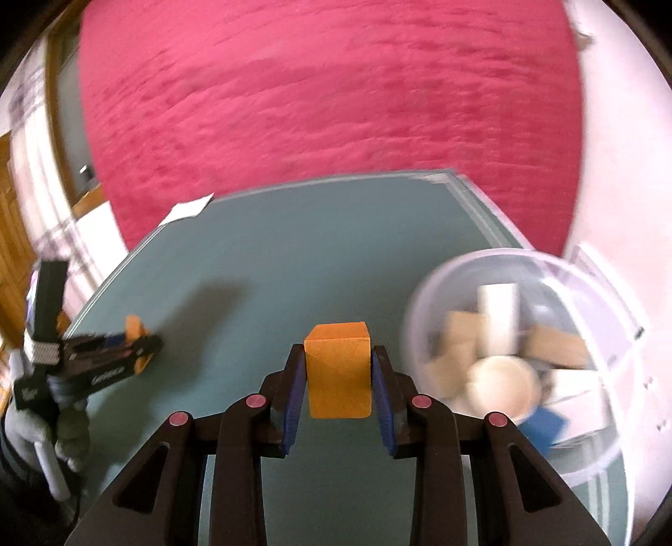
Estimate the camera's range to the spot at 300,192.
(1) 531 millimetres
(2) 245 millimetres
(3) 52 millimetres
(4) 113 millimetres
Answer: (1) 531 millimetres
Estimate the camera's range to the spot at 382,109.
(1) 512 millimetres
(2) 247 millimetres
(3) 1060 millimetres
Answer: (1) 512 millimetres
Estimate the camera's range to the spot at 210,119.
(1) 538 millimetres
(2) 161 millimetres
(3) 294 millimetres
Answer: (1) 538 millimetres
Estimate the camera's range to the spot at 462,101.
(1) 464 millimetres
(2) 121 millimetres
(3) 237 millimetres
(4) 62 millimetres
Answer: (1) 464 millimetres
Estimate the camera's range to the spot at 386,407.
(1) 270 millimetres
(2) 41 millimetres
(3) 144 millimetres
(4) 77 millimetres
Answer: (4) 77 millimetres
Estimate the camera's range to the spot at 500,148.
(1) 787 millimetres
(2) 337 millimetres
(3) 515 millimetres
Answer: (3) 515 millimetres
